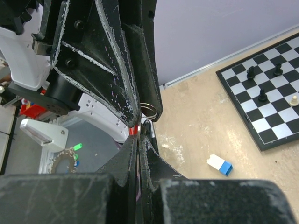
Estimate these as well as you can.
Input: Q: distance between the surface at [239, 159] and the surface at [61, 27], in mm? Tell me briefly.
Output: The distance of the surface at [239, 159] from the surface at [61, 27] is about 573 mm.
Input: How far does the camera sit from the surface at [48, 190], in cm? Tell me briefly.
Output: From where the picture was taken, the surface at [48, 190] is about 3.1 cm away.
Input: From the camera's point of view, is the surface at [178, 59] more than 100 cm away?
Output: No.
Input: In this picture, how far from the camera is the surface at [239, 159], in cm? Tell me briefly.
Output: Relative to the camera, the surface at [239, 159] sits at a depth of 57.7 cm.
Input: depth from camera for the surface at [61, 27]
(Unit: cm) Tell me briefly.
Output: Measured from the camera, the surface at [61, 27] is 13.9 cm away.
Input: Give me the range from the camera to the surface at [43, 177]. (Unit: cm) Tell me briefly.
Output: The distance from the camera to the surface at [43, 177] is 3.4 cm.
